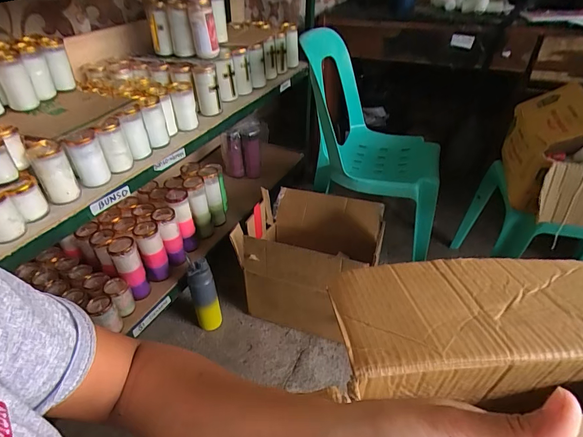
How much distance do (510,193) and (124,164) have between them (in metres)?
1.028

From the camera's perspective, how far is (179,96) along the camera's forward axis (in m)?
1.007

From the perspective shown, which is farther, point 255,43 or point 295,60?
point 295,60

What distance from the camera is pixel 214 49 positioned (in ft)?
3.920

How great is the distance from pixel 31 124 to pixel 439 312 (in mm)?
966

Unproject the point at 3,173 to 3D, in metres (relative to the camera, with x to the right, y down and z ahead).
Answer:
(-0.519, -0.082, 0.628)

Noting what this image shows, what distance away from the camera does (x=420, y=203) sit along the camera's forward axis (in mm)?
1167

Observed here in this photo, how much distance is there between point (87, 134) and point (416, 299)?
72.5cm

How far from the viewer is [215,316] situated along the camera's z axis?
1154mm

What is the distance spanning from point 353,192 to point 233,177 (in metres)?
0.639

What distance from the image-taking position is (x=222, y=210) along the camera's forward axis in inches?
53.32

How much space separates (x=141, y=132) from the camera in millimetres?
888

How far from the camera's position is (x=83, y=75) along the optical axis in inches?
44.31

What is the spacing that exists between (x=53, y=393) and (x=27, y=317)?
57 mm

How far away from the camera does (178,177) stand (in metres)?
1.304

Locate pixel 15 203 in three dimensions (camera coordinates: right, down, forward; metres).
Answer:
(-0.519, -0.028, 0.654)

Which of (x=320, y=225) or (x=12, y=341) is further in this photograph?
(x=320, y=225)

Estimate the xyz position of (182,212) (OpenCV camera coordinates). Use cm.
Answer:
(-35.3, -2.0, 115.6)

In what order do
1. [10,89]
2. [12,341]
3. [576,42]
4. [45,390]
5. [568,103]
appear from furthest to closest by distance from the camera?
[576,42], [568,103], [10,89], [45,390], [12,341]

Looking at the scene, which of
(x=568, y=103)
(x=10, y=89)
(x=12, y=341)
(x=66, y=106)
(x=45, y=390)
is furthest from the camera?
(x=568, y=103)

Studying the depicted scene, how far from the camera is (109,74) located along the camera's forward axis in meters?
1.127

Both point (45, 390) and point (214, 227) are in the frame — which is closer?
point (45, 390)

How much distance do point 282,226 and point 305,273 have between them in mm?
345
